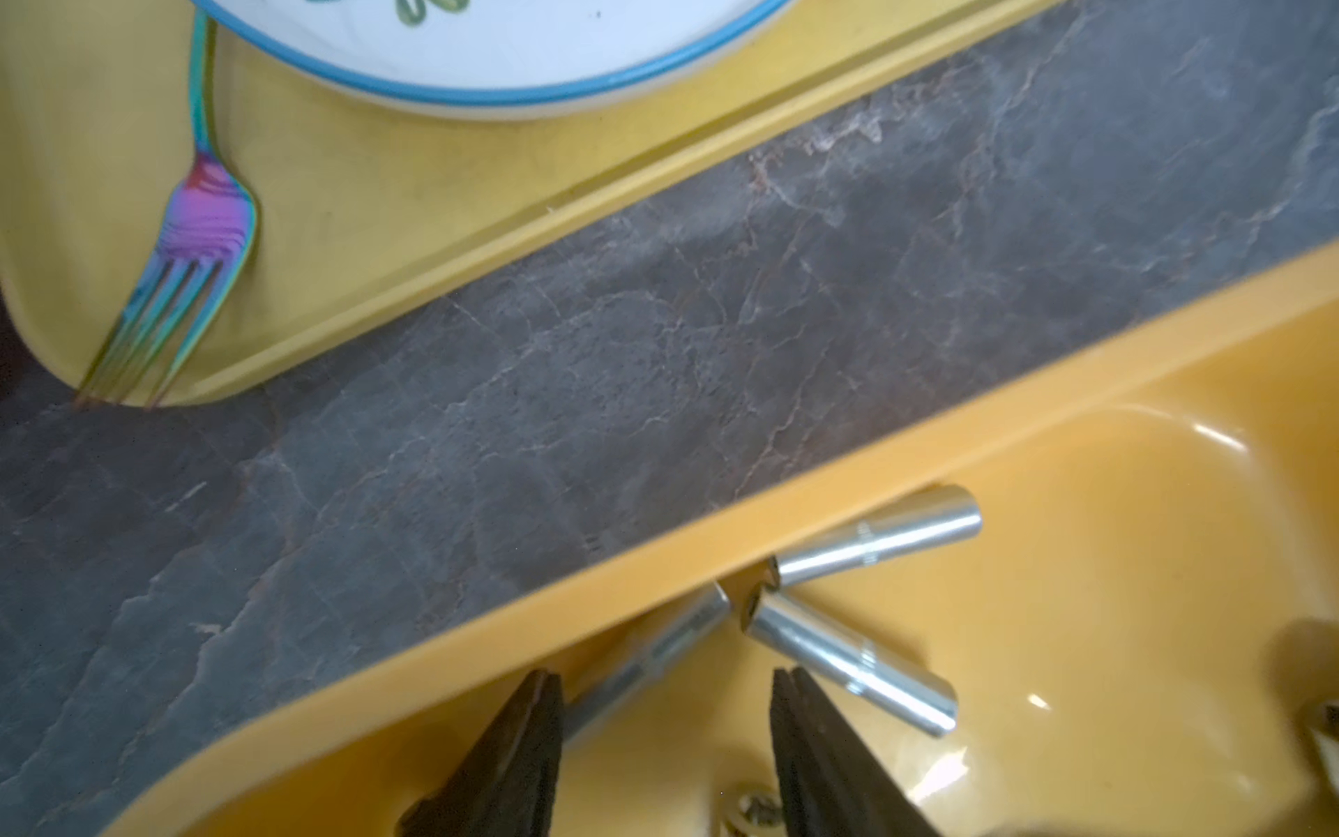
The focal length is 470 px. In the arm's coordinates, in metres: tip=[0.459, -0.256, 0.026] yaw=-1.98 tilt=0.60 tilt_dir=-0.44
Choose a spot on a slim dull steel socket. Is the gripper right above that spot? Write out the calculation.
Slim dull steel socket: pixel (655, 653)
Going straight down, the gripper lands at: (664, 672)
Gap right in the picture ~ -0.002 m
Gap up in the picture ~ 0.005 m
Picture right, in the arm's axes = (cos(yaw), sin(yaw)) = (cos(-1.98), sin(-1.98)) = (-0.398, -0.917)
Picture up, in the arm's axes = (-sin(yaw), cos(yaw)) = (0.917, -0.398)
Move = gap right * picture right + gap up * picture up = -0.002 * (-0.398, -0.917) + 0.005 * (0.917, -0.398) = (0.005, 0.000) m
Target = tip + move = (0.459, -0.256) + (0.005, 0.000) = (0.464, -0.256) m
Distance to move = sqrt(0.005**2 + 0.000**2) = 0.005 m
Lined up (within 0.02 m)? 0.005 < 0.02, so yes
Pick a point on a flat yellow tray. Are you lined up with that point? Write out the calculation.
Flat yellow tray: pixel (434, 181)
Going straight down, the gripper lands at: (664, 672)
Gap right in the picture ~ -0.057 m
Gap up in the picture ~ 0.111 m
Picture right, in the arm's axes = (cos(yaw), sin(yaw)) = (cos(-1.98), sin(-1.98)) = (-0.398, -0.917)
Picture up, in the arm's axes = (-sin(yaw), cos(yaw)) = (0.917, -0.398)
Move = gap right * picture right + gap up * picture up = -0.057 * (-0.398, -0.917) + 0.111 * (0.917, -0.398) = (0.124, 0.008) m
Target = tip + move = (0.459, -0.256) + (0.124, 0.008) = (0.583, -0.248) m
Distance to move = sqrt(0.124**2 + 0.008**2) = 0.124 m
Lined up (within 0.02 m)? 0.124 >= 0.02, so no
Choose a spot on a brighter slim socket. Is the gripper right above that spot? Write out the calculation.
Brighter slim socket: pixel (849, 670)
Going straight down, the gripper lands at: (664, 672)
Gap right in the picture ~ 0.040 m
Gap up in the picture ~ 0.002 m
Picture right, in the arm's axes = (cos(yaw), sin(yaw)) = (cos(-1.98), sin(-1.98)) = (-0.398, -0.917)
Picture up, in the arm's axes = (-sin(yaw), cos(yaw)) = (0.917, -0.398)
Move = gap right * picture right + gap up * picture up = 0.040 * (-0.398, -0.917) + 0.002 * (0.917, -0.398) = (-0.014, -0.037) m
Target = tip + move = (0.459, -0.256) + (-0.014, -0.037) = (0.445, -0.293) m
Distance to move = sqrt((-0.014)**2 + (-0.037)**2) = 0.040 m
Lined up (within 0.02 m)? 0.040 >= 0.02, so no
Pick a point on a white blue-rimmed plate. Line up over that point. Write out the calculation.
White blue-rimmed plate: pixel (507, 58)
Going straight down, the gripper lands at: (664, 672)
Gap right in the picture ~ -0.036 m
Gap up in the picture ~ 0.134 m
Picture right, in the arm's axes = (cos(yaw), sin(yaw)) = (cos(-1.98), sin(-1.98)) = (-0.398, -0.917)
Picture up, in the arm's axes = (-sin(yaw), cos(yaw)) = (0.917, -0.398)
Move = gap right * picture right + gap up * picture up = -0.036 * (-0.398, -0.917) + 0.134 * (0.917, -0.398) = (0.137, -0.020) m
Target = tip + move = (0.459, -0.256) + (0.137, -0.020) = (0.596, -0.276) m
Distance to move = sqrt(0.137**2 + (-0.020)**2) = 0.138 m
Lined up before the move (within 0.02 m)? 0.138 >= 0.02, so no
